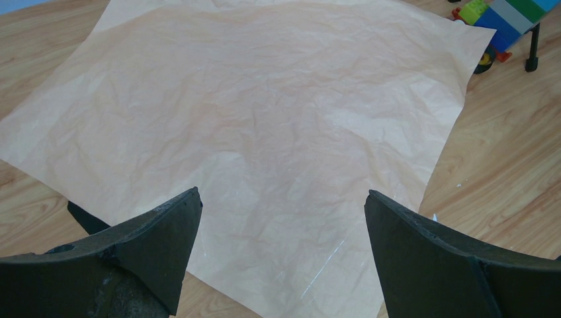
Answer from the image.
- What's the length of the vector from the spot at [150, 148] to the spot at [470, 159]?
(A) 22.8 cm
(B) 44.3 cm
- B
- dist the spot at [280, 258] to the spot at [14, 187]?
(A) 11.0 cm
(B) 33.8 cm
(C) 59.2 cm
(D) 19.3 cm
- B
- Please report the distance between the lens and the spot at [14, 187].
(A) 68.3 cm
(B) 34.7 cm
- B
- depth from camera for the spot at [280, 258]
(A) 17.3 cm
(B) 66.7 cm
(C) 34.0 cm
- C
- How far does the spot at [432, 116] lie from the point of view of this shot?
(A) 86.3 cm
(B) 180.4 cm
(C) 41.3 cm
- C
